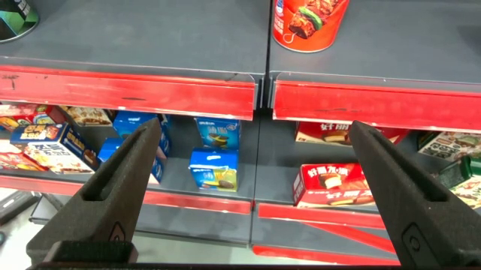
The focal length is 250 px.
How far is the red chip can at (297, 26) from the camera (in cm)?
25.8
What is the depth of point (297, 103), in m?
0.265
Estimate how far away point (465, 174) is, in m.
0.478
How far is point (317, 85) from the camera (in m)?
0.249
